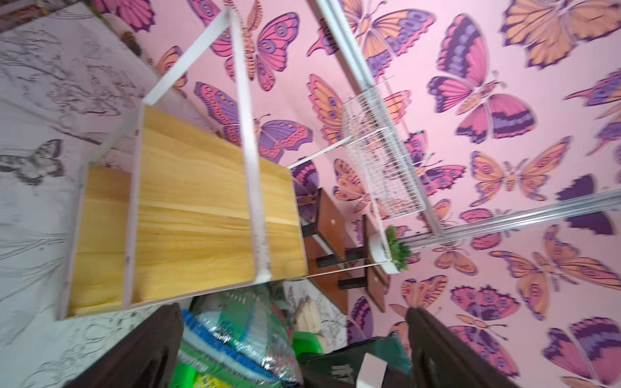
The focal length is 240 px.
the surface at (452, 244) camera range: 0.94 metres
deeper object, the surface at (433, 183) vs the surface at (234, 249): The surface at (433, 183)
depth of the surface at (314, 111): 0.60 metres
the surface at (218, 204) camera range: 0.30 metres
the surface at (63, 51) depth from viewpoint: 0.37 metres
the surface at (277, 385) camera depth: 0.26 metres
